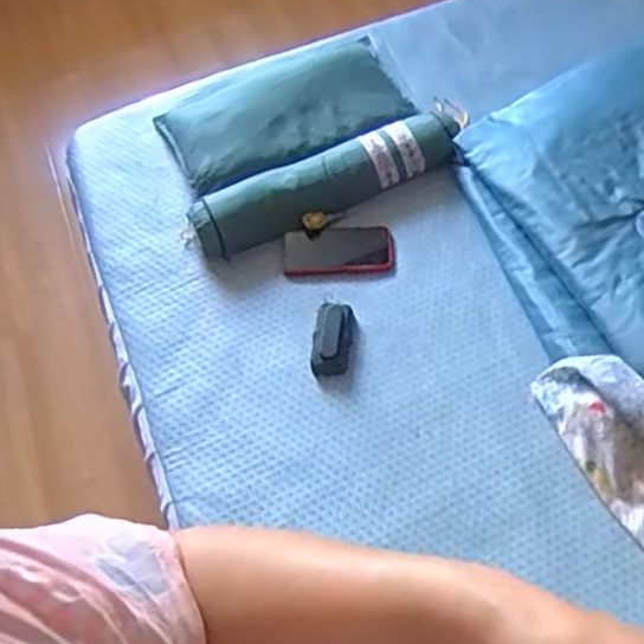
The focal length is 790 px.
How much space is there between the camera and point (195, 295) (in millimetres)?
1180

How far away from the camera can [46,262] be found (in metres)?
1.93

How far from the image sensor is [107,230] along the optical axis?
4.089ft

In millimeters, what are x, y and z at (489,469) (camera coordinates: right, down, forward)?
(216, 186, 1001)

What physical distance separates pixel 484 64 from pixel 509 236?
412 millimetres

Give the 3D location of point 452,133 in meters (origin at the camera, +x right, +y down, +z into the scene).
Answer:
(0.212, -0.305, 1.235)

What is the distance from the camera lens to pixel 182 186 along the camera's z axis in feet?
4.10

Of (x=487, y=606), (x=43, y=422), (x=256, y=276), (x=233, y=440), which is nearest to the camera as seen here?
(x=487, y=606)

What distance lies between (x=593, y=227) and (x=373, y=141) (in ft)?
1.25

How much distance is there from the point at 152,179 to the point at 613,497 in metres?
0.83

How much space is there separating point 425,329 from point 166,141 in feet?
1.77

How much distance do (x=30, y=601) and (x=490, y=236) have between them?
3.106 ft

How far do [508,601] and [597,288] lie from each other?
760 mm

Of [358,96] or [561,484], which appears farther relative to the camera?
[358,96]

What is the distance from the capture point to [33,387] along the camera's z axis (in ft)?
6.63

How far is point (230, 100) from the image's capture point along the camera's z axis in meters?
1.29

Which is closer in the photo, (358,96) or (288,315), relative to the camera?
(288,315)

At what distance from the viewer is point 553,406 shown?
999 mm

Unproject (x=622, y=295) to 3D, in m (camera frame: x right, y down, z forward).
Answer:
(0.392, -0.036, 0.995)

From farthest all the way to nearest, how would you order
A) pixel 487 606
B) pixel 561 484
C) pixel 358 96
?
pixel 358 96, pixel 561 484, pixel 487 606

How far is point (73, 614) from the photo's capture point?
0.988 feet

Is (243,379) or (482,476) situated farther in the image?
(243,379)

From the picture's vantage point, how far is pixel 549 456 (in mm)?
985
